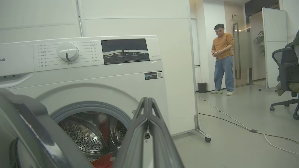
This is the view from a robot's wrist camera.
Which has the larger depth value, the person at 223,58 or point 229,135?
person at 223,58

Which has the larger depth value, point 238,86 or point 117,69?
point 238,86

Which has the larger depth value, point 196,32 or point 124,10?
point 196,32

Which has the larger depth value, point 207,105 or point 44,27?
point 207,105

Compute the norm of the vector from point 238,86 to the person at 223,58. Report lengths in meters.
1.52

